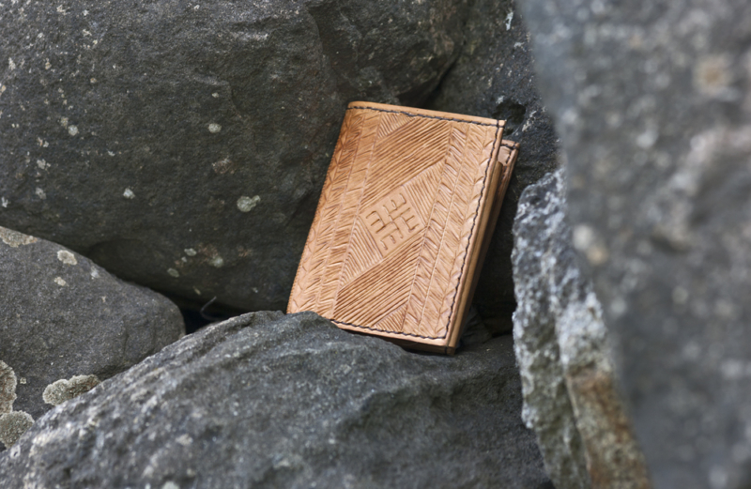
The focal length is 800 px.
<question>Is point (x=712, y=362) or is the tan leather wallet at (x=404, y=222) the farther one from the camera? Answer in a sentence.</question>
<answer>As for point (x=712, y=362) and the tan leather wallet at (x=404, y=222), the farther away is the tan leather wallet at (x=404, y=222).</answer>
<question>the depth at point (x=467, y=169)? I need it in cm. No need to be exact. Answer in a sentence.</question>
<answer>Point (x=467, y=169) is at a depth of 35 cm.</answer>
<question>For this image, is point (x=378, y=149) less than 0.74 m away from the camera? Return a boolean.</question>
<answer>true</answer>
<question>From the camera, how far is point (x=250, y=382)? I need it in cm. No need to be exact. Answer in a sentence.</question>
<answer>Seen from the camera, point (x=250, y=382) lies at a depth of 28 cm.</answer>
